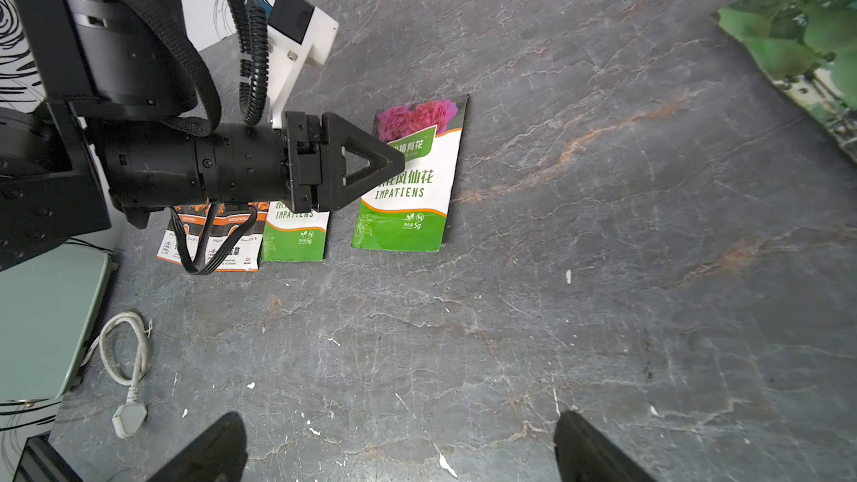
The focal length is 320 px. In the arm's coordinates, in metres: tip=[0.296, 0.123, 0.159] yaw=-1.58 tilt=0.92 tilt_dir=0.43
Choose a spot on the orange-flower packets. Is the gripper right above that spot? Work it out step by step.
Orange-flower packets: at (243, 252)
Going straight down, the gripper lands at: (509, 394)
Offset right in the image: about -0.306 m
Offset up in the image: about 0.139 m
Image right, in the arm's axes = (cos(yaw), sin(yaw)) = (cos(-1.58), sin(-1.58)) = (-0.009, -1.000)
Image up, in the arm's axes = (-sin(yaw), cos(yaw)) = (1.000, -0.009)
Move = offset right * image right + offset up * image up = -0.306 * (-0.009, -1.000) + 0.139 * (1.000, -0.009) = (0.142, 0.305) m
Goal = tip + move = (0.296, 0.123) + (0.142, 0.305) = (0.438, 0.428) m
Distance to move = sqrt(0.142^2 + 0.305^2) = 0.336 m
Lined up (within 0.02 m)? 0.336 >= 0.02, so no
